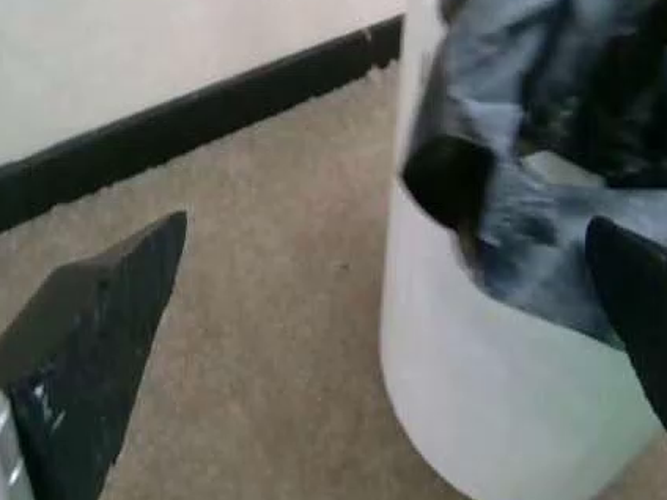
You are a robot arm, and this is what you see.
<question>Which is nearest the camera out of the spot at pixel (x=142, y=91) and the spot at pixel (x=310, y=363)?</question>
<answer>the spot at pixel (x=310, y=363)</answer>
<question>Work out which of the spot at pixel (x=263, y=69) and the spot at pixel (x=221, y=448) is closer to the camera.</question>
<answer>the spot at pixel (x=221, y=448)</answer>
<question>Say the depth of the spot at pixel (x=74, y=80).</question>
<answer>45 centimeters</answer>
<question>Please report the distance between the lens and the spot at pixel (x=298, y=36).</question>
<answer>58 centimeters</answer>
